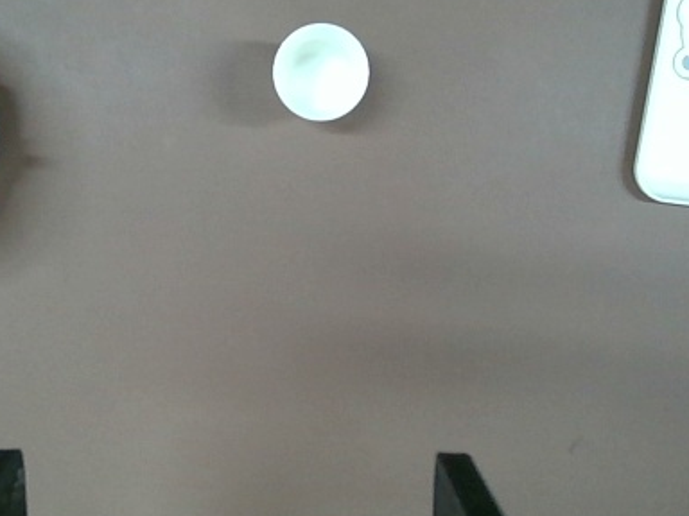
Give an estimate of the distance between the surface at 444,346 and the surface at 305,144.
Around 237 millimetres.
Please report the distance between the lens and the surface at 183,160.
Around 630 millimetres.
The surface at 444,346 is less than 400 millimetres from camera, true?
Nope.
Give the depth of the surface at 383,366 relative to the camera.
Around 687 millimetres.
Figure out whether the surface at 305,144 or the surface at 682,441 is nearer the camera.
The surface at 305,144.
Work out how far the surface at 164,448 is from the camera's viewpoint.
Around 672 millimetres.
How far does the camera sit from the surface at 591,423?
Around 724 millimetres.
